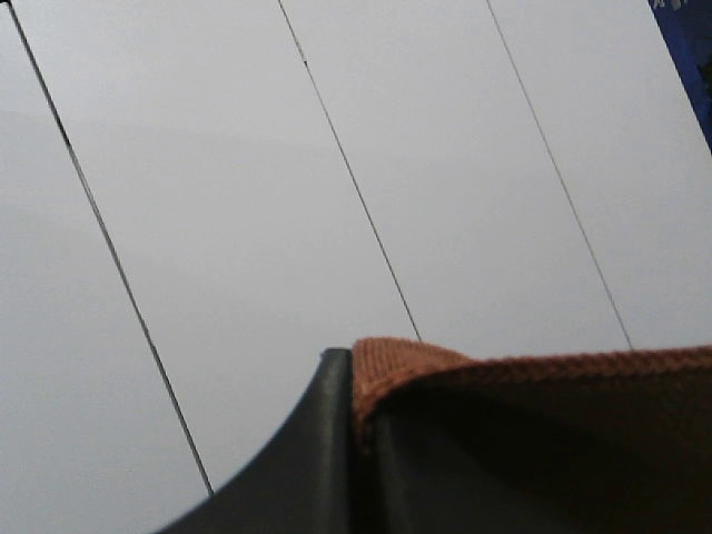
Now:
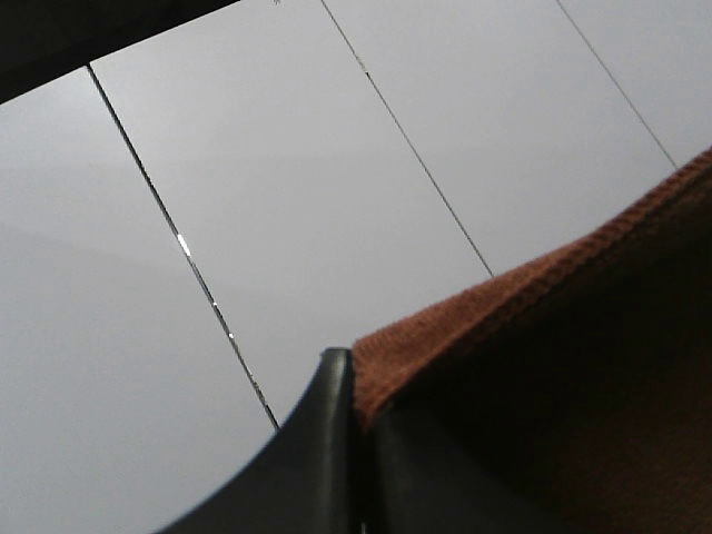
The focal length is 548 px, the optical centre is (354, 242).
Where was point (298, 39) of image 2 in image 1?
[240, 13]
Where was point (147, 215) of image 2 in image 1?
[60, 175]
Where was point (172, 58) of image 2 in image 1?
[104, 10]
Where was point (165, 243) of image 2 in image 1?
[76, 206]
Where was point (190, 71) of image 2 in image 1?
[122, 28]
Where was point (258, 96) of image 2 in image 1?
[191, 67]
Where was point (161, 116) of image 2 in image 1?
[86, 71]
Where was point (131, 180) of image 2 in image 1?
[46, 136]
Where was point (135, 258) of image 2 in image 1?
[43, 218]
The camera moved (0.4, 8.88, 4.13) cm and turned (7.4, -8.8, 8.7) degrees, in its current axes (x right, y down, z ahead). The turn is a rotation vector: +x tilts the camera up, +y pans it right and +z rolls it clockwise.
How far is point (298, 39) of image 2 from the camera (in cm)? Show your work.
Match in image 1: (240, 13)
Lens distortion: small
With the camera's turn undone = (240, 13) rotated by (-7.4, 8.8, -8.7) degrees = (303, 109)
Disparity in y = 109 − 39 = 70 px
Pixels from centre = 109 − 242 = -133 px
Depth = (focal length × move down − pixels from centre × move ahead) ÷ disparity = (548 × 8.88 − (-133) × 4.13) ÷ 70 = (4866.24 − (-549.29)) ÷ 70 = 5415.53 ÷ 70 = 77.4 cm
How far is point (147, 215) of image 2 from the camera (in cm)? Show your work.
Match in image 1: (60, 175)
Lens distortion: small
With the camera's turn undone = (60, 175) rotated by (-7.4, 8.8, -8.7) degrees = (160, 284)
Disparity in y = 284 − 215 = 69 px
Pixels from centre = 284 − 242 = 42 px
Depth = (focal length × move down − pixels from centre × move ahead) ÷ disparity = (548 × 8.88 − 42 × 4.13) ÷ 69 = (4866.24 − 173.46) ÷ 69 = 4692.78 ÷ 69 = 68.0 cm
